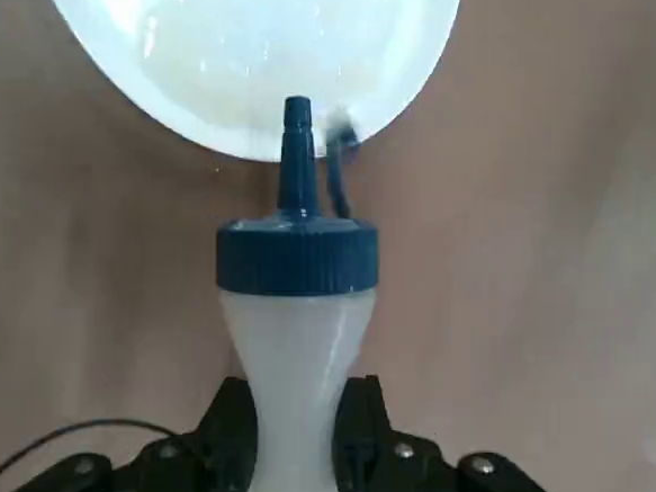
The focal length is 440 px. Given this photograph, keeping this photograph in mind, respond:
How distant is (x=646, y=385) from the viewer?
0.454m

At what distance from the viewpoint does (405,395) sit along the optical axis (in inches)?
12.27

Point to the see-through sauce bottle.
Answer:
(298, 334)

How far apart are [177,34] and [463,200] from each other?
189 millimetres

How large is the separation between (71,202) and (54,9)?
7.6 cm

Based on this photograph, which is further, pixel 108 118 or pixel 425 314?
pixel 425 314

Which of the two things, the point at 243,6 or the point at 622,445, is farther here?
the point at 622,445

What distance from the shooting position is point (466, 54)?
253 mm

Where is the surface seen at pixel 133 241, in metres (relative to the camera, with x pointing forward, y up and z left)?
(0.208, 0.002, 0.093)

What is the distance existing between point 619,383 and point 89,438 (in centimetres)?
46.9

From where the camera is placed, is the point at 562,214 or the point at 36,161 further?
the point at 562,214

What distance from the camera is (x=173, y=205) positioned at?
0.211 metres

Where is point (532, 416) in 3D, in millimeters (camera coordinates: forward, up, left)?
(385, -153, -185)

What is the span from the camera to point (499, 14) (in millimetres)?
254

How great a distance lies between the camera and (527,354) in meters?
0.355

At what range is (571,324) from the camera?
368 millimetres

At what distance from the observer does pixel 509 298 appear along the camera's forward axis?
327 millimetres

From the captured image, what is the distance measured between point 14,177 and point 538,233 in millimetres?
319
